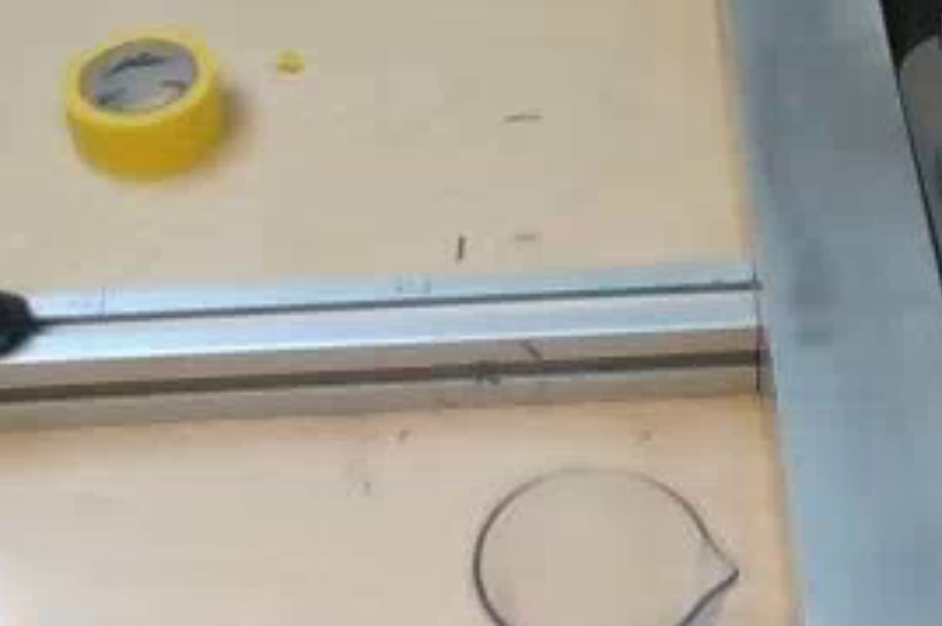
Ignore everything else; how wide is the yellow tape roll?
5.3 centimetres
